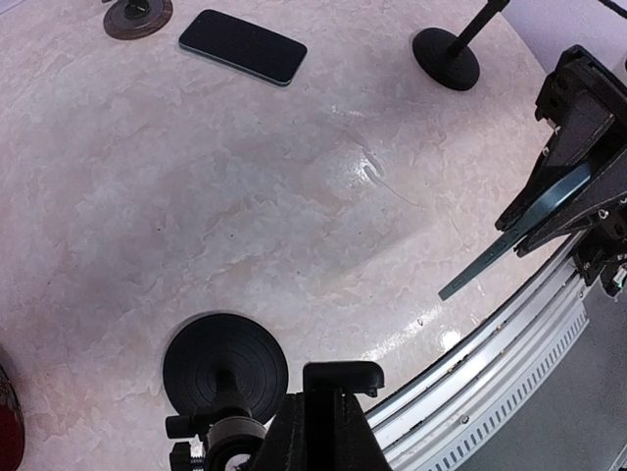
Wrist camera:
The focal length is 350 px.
Query: what depth is the spot at 169,26 at
In centimeters, please. Digits only.
Result: 35.1
Query: For the log: distance between the spot at 359,241 and the spot at 520,225? In centimeters, please. Digits only.
Result: 22.0
Query: Quick one: the spot at 576,106 nearer the lens than the spot at 241,132? Yes or no?
Result: yes
Query: What's the depth to the spot at 359,241? In centimeters, please. Digits only.
Result: 34.7
